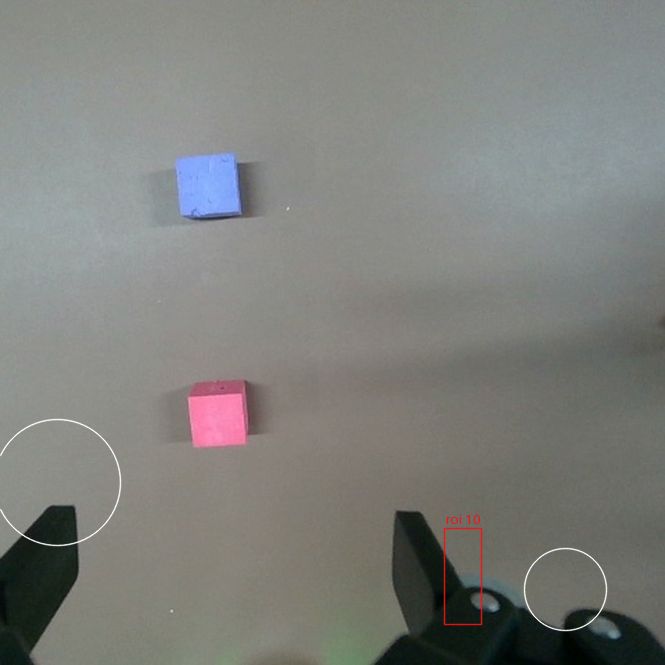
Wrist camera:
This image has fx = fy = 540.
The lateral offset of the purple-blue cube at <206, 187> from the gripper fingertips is 6 cm to the left.
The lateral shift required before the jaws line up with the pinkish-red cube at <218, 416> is 5 cm to the left.
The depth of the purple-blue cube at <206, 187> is 55 cm.
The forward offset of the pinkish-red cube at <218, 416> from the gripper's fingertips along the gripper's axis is 42 cm.
